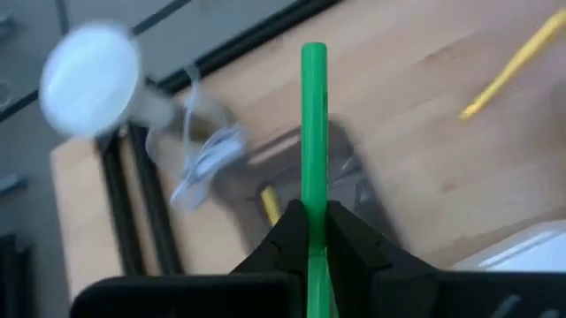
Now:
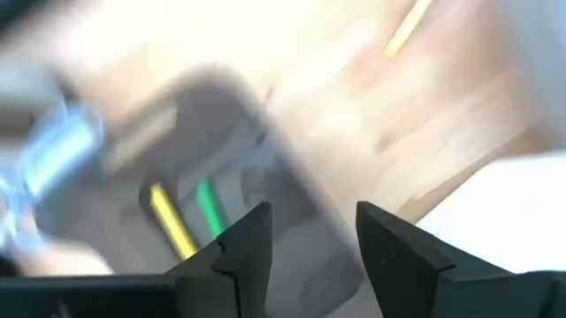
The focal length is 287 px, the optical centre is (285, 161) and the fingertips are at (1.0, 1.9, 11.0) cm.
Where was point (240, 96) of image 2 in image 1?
[346, 130]
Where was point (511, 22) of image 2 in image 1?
out of view
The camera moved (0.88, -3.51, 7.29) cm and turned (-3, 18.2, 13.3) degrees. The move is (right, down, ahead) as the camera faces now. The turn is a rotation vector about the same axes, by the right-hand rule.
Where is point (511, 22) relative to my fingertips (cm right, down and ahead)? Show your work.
In image 1: out of view, so can't triangulate
Depth ≈ 22.2 cm
Right of the camera ≈ 17.7 cm
Down from the camera ≈ -10.9 cm
Offset = (right, down, depth) - fingertips = (17.7, -10.9, 22.2) - (1.0, 1.9, 11.0) = (16.7, -12.8, 11.2) cm
Between the fingers? no
